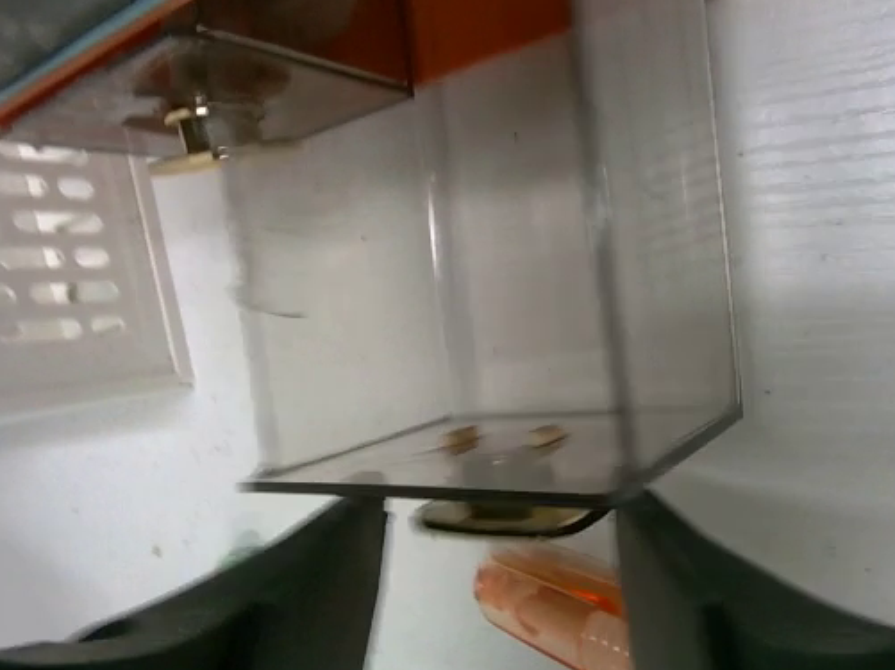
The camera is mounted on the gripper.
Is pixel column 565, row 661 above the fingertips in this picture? No.
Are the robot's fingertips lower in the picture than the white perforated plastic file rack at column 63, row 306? Yes.
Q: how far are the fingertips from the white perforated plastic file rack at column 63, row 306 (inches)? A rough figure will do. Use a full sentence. The distance from the fingertips to the white perforated plastic file rack at column 63, row 306 is 7 inches.
